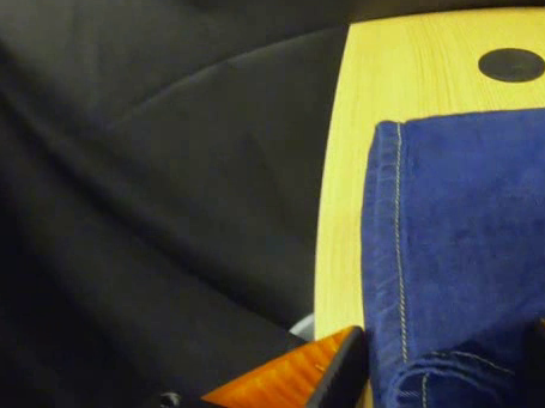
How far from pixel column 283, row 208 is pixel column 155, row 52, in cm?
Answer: 29.9 cm.
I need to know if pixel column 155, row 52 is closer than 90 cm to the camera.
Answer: Yes.
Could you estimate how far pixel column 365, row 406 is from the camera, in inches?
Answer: 5.0 in.
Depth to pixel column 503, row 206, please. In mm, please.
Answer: 149 mm.
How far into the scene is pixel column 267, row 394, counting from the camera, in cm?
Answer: 9.7 cm.
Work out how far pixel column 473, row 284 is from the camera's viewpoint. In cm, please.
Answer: 13.4 cm.
